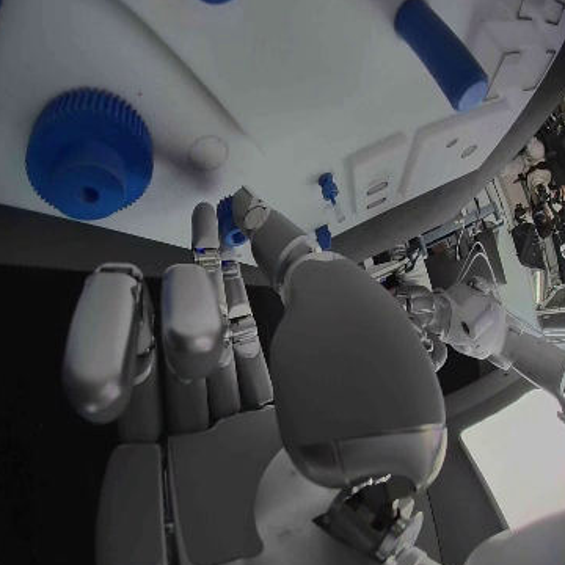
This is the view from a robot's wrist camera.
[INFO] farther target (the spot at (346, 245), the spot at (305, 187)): the spot at (346, 245)
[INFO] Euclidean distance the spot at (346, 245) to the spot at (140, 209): 14.5 inches
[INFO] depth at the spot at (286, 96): 3.3 inches
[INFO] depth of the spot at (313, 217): 9.1 inches
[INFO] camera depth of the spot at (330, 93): 3.5 inches
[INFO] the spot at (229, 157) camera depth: 4.5 inches
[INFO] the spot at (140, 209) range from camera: 4.6 inches
